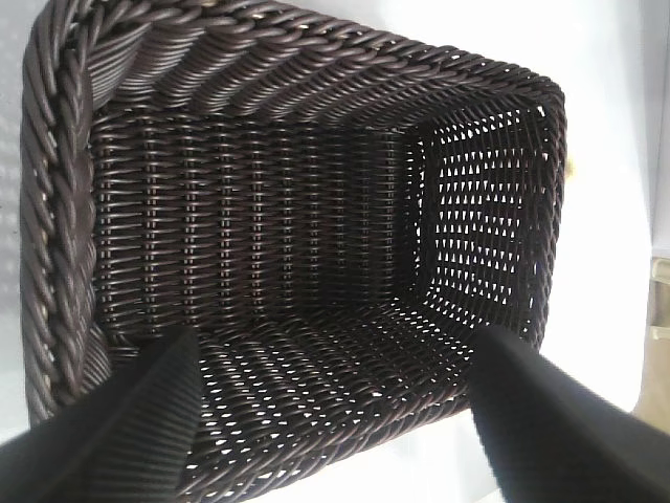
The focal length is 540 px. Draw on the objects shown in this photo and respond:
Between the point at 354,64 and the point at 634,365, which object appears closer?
the point at 354,64

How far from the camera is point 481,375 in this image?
11.8cm

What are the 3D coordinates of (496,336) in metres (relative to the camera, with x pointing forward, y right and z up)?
(0.114, 0.033, -0.021)

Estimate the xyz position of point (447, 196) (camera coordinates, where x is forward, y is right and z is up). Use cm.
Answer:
(35.8, 7.0, 2.7)

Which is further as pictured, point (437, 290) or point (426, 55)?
point (437, 290)

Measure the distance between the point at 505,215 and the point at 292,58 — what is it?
0.18 metres

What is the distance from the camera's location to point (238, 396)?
25.1 centimetres

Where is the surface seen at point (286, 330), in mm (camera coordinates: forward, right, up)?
(310, -32, -53)

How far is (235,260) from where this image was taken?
294 millimetres

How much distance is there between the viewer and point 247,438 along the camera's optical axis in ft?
0.75

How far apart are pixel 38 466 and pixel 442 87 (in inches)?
9.22

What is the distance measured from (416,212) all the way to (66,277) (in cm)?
24.8

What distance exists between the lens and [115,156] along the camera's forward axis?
9.87 inches

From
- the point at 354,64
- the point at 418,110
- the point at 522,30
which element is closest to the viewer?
the point at 354,64

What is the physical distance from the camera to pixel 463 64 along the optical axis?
25.0 centimetres

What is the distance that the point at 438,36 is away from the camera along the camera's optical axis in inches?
16.23

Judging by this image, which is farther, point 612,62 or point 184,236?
point 612,62

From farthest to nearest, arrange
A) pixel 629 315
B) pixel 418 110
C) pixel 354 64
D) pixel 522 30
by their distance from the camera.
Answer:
pixel 629 315, pixel 522 30, pixel 418 110, pixel 354 64

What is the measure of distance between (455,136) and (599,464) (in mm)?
290

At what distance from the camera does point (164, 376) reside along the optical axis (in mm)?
95

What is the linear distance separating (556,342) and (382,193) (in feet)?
1.11

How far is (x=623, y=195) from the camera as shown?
0.63m
